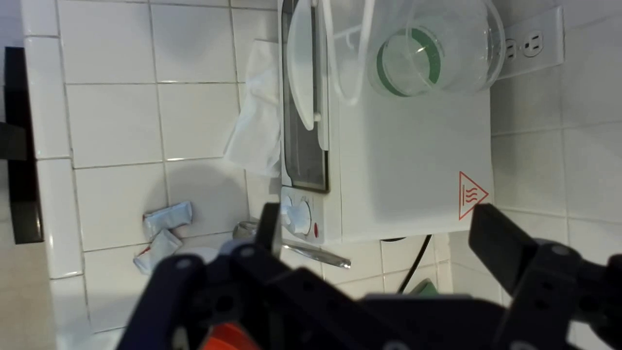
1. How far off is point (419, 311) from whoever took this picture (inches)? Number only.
3.6
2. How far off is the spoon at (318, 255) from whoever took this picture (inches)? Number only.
22.7
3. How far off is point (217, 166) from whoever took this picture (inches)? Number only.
20.7
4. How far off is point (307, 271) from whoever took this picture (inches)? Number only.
3.8
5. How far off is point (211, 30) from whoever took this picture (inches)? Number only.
20.5
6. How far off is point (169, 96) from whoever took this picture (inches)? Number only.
19.8
